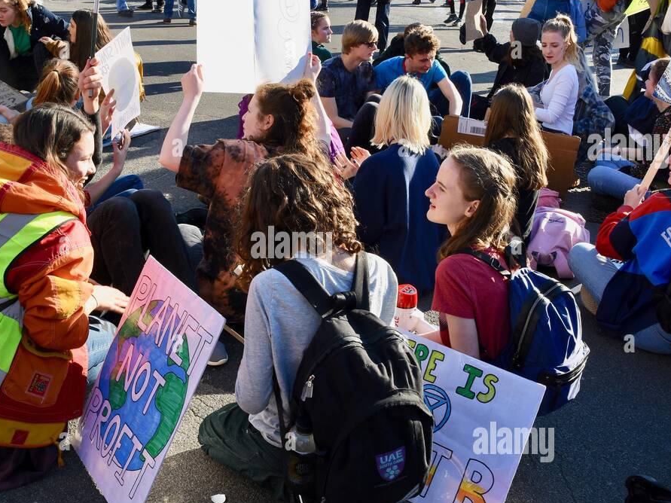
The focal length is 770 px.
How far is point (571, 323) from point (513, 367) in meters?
0.28

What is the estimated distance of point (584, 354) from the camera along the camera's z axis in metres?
3.08

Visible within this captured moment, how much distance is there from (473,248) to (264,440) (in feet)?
3.55

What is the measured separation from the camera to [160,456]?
2.58m

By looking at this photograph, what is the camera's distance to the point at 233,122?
763 centimetres

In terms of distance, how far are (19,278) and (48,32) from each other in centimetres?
405

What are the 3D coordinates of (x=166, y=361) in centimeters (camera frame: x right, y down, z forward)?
(-61, 40, 275)

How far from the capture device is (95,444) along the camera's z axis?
292 cm

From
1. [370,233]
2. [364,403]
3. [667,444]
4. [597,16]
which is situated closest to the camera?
[364,403]

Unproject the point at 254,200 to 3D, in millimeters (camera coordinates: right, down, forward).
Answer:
(-270, -169, 2572)

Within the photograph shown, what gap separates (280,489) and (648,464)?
64.2 inches

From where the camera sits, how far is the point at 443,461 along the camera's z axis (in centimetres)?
298

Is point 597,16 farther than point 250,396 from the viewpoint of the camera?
Yes

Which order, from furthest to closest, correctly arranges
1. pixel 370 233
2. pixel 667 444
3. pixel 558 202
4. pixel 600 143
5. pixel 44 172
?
pixel 600 143, pixel 558 202, pixel 370 233, pixel 667 444, pixel 44 172

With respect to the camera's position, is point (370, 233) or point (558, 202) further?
point (558, 202)

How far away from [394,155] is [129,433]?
7.71 feet

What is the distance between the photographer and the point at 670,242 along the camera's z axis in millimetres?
3900

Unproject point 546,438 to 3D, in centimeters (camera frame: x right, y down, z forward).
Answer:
(93, 83, 343)

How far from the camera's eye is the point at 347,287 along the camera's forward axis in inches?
99.3

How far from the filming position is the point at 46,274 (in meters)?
2.62

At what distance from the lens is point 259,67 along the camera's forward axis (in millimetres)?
4425

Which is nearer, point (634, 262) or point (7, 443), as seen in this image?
point (7, 443)

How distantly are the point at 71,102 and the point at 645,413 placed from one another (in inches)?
138
